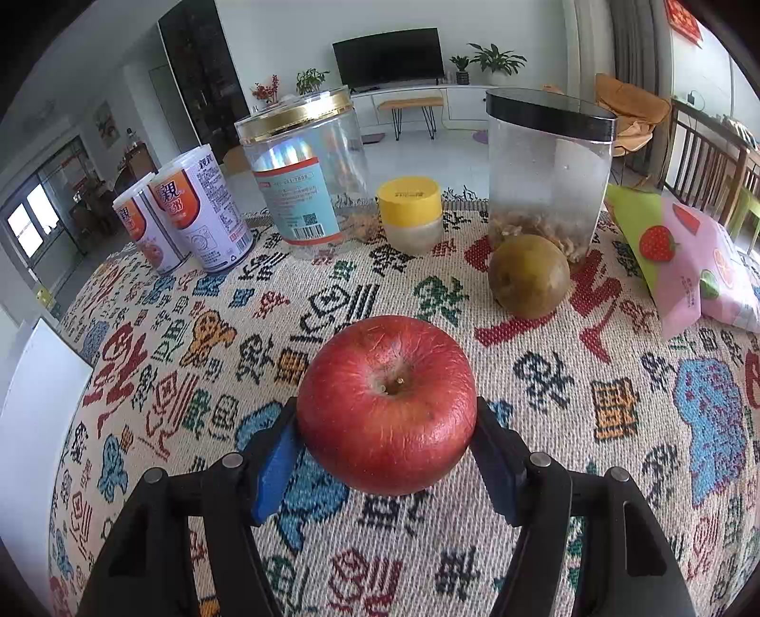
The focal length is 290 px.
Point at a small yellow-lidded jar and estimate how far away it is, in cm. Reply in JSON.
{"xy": [411, 213], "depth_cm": 18.5}
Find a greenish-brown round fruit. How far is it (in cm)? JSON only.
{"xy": [529, 275], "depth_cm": 13.7}
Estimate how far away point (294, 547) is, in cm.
10.5
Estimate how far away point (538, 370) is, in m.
0.141
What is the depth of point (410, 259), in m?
0.212
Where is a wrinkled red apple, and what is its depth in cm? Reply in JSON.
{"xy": [387, 403], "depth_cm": 8.8}
